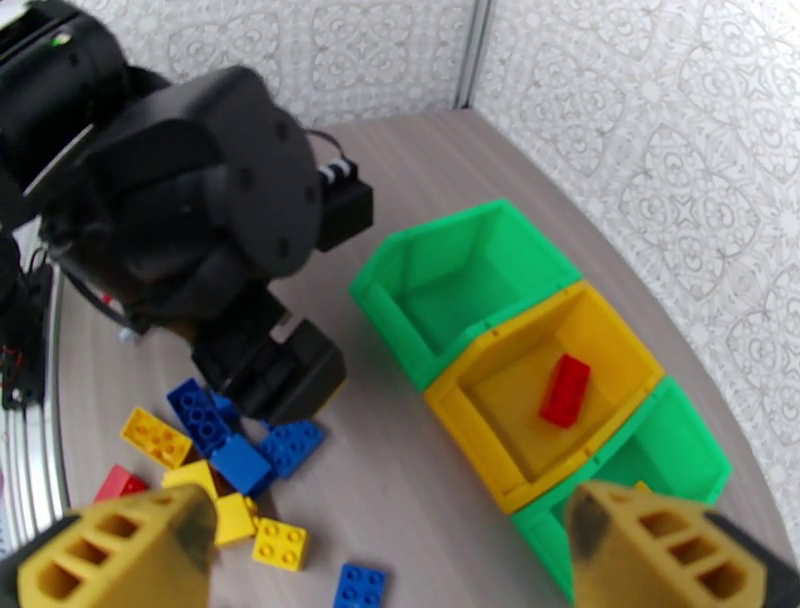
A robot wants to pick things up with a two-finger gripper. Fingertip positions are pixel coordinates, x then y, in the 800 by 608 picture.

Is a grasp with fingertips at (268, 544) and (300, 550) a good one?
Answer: No

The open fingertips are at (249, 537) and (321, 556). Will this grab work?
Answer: Yes

